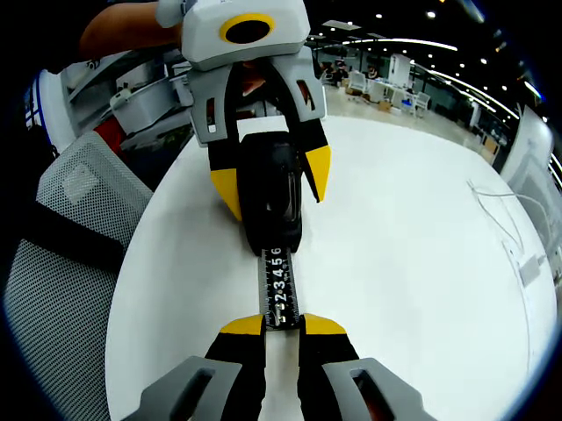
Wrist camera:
Compared to the spot at 173,219, how much farther from the lens is the spot at 350,71? Answer in meters. -> 2.894
Camera distance of the spot at 204,89? Answer in meters. -> 0.104
Estimate the camera's range to the spot at 390,115. Answer in meters. -> 2.744
